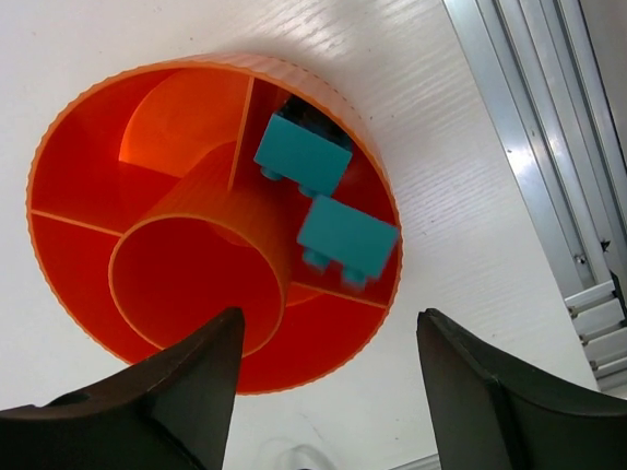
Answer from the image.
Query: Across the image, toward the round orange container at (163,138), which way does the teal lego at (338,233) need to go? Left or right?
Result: Left.
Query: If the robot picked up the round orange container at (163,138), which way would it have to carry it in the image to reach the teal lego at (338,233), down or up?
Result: Down.
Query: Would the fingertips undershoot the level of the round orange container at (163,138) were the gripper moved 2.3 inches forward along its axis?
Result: Yes.
